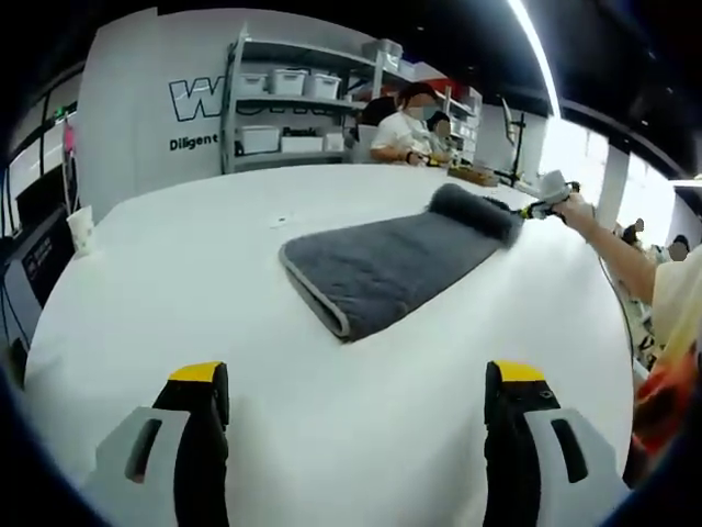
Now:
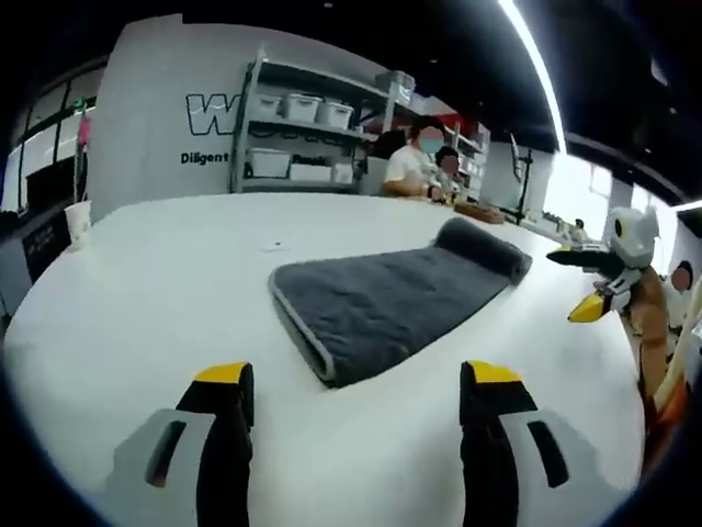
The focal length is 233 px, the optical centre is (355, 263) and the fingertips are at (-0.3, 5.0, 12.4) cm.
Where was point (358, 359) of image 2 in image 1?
[368, 317]
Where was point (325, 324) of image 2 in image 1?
[336, 289]
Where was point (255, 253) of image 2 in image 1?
[261, 230]
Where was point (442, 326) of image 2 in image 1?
[438, 286]
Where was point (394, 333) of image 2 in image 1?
[397, 293]
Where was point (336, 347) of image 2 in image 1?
[349, 308]
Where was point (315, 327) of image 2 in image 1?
[328, 292]
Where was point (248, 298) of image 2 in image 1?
[260, 273]
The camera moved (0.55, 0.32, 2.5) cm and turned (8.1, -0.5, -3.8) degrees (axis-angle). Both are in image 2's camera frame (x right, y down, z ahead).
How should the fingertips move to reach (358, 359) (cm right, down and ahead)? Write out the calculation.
In image 1: (368, 317)
Lens distortion: small
With the camera's turn undone = (368, 317) rotated by (-8.1, 0.5, 3.8) degrees = (366, 354)
Shift in x = 366 - 358 = 8 px, too small to triangulate
Depth ~ 14.9 cm
Right of the camera ~ 0.1 cm
Down from the camera ~ 6.5 cm
From the fingertips = (right, down, depth) - fingertips = (0.1, 6.5, 14.9) - (-0.3, 5.0, 12.4) = (0.4, 1.5, 2.5) cm
Would closing now pinch that exact spot? no
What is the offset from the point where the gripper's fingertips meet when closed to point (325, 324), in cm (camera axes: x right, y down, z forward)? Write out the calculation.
In image 1: (336, 289)
Lens distortion: small
With the camera's turn undone = (336, 289) rotated by (-8.1, 0.5, 3.8) degrees = (335, 322)
Shift in x = 335 - 325 = 10 px
Pixels from centre = 335 - 355 = -20 px
Depth = (focal length * move right - pixels from centre * move ahead) / shift = (233 * 0.55 - (-20) * 2.5) / 10 = (128.15 - (-50)) / 10 = 178.15 / 10 = 17.8 cm
Right of the camera ~ -2.4 cm
Down from the camera ~ 4.8 cm
From the fingertips = (right, down, depth) - fingertips = (-2.4, 4.8, 17.8) - (-0.3, 5.0, 12.4) = (-2.1, -0.2, 5.4) cm
Would closing now pinch that exact spot? no
